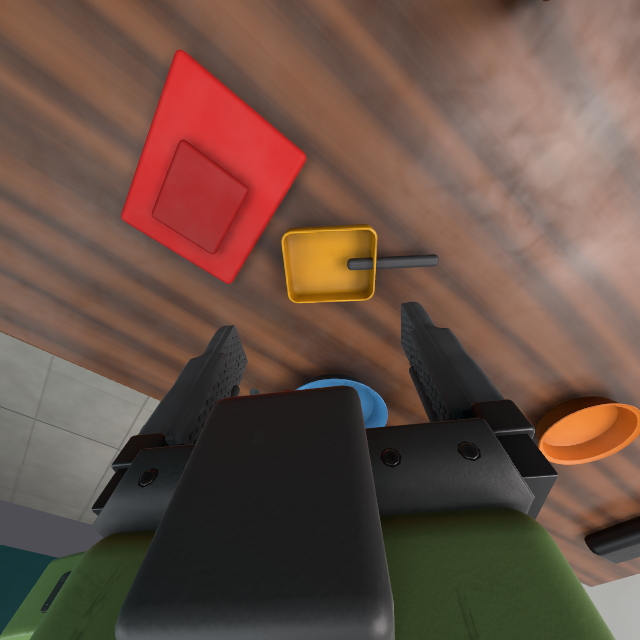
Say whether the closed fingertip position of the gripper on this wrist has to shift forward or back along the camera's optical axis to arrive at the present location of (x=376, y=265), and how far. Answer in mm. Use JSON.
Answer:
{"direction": "forward", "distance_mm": 92}

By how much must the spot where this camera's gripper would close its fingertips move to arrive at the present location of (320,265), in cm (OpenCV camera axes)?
(0.1, -6.3, 10.9)

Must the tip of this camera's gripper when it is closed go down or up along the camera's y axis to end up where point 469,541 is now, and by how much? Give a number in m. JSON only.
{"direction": "down", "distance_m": 0.030}

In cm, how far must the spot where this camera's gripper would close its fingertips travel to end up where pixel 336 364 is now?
18.3

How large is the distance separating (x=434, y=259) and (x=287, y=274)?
0.138 metres

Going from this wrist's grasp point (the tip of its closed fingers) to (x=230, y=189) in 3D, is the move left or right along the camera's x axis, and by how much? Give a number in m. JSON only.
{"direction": "left", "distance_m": 0.073}

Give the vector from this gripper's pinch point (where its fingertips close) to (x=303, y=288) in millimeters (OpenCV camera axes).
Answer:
(-17, -42, 121)

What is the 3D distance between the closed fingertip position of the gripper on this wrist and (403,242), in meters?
0.152

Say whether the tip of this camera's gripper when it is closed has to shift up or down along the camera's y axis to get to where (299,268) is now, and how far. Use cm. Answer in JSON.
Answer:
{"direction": "up", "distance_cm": 6.0}

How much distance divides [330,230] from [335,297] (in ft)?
0.221

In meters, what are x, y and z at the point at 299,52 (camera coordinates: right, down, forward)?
(-0.015, -0.191, 0.190)

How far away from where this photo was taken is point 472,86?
198mm

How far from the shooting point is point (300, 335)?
1.023ft

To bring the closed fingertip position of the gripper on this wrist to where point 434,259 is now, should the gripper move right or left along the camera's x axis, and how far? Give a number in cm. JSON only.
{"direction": "right", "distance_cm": 10.7}

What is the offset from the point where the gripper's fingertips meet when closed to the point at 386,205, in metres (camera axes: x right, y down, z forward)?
(0.060, -0.112, 0.082)

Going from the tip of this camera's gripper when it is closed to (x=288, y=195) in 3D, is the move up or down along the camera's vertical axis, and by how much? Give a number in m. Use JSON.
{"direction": "up", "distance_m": 0.119}

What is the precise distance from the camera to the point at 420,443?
0.064 metres

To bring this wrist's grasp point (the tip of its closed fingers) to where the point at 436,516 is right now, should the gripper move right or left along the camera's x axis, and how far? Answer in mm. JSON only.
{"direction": "right", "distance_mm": 23}

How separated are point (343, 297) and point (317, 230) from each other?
2.81 inches

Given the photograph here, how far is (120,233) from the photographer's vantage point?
25.4 centimetres
